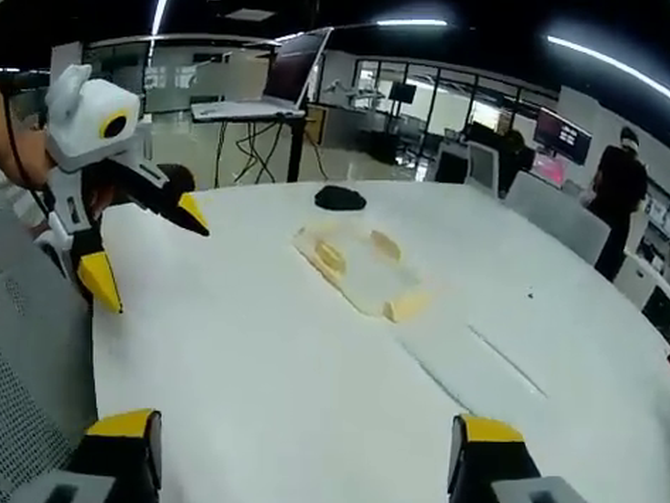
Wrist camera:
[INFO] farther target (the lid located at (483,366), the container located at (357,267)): container
